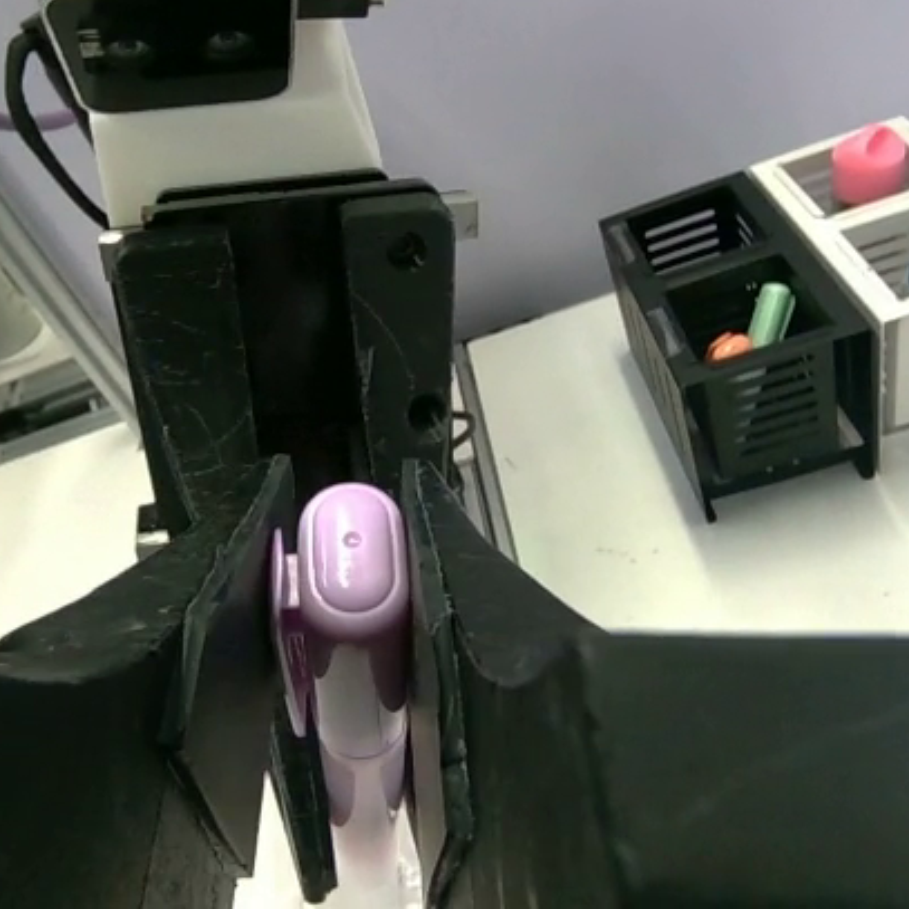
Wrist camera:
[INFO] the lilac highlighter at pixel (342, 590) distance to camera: 11 cm.
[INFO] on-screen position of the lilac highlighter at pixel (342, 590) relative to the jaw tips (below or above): Below.
